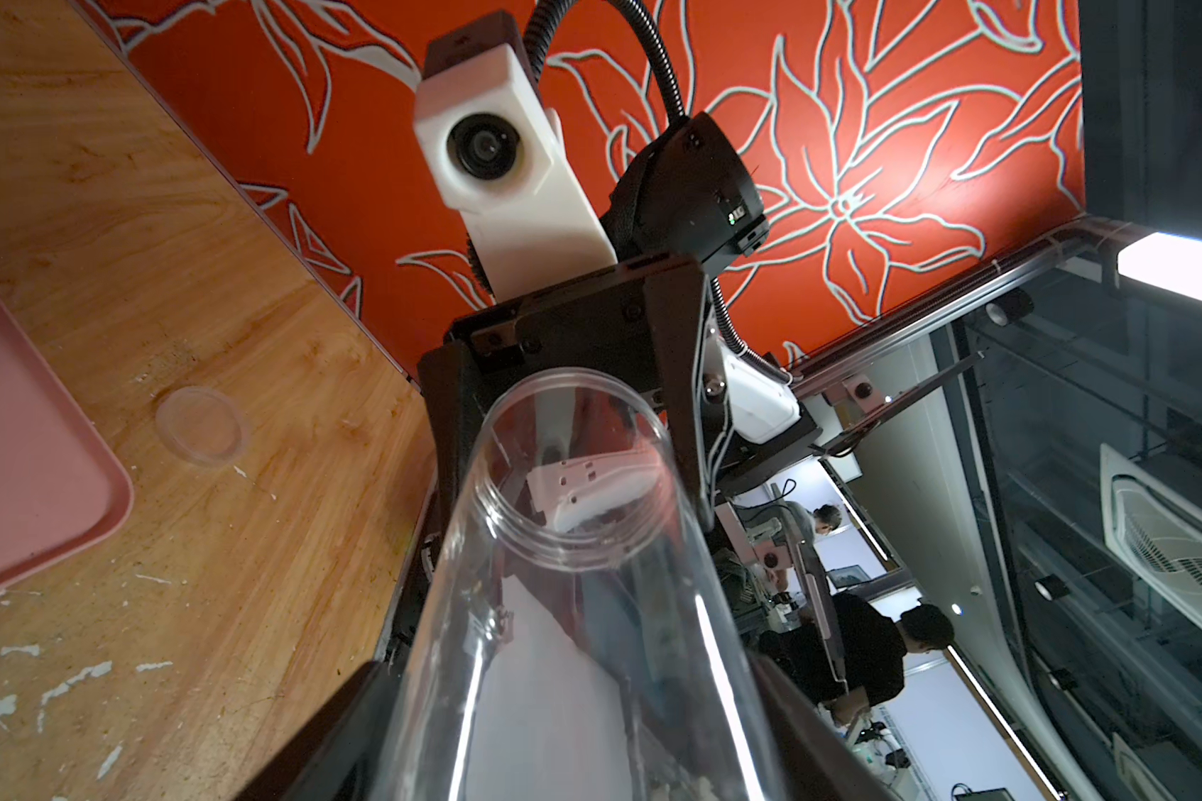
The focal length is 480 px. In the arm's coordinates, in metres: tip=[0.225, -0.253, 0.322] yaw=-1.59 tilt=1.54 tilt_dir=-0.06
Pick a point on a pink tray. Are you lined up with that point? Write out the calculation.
Pink tray: pixel (33, 462)
Where the gripper would land, going straight down: below the picture
Error right in the picture ≈ -0.125 m
Error up in the picture ≈ 0.179 m
Picture right, in the arm's axes = (cos(yaw), sin(yaw)) = (cos(-1.59), sin(-1.59)) = (-0.019, -1.000)
Picture up, in the arm's axes = (-sin(yaw), cos(yaw)) = (1.000, -0.019)
Move = error right × picture right + error up × picture up = -0.125 × (-0.019, -1.000) + 0.179 × (1.000, -0.019) = (0.181, 0.122) m
Target = tip + move = (0.225, -0.253) + (0.181, 0.122) = (0.406, -0.131) m
Length of the move = √(0.181² + 0.122²) = 0.218 m
Lined up (within 0.02 m)? 0.218 ≥ 0.02, so no
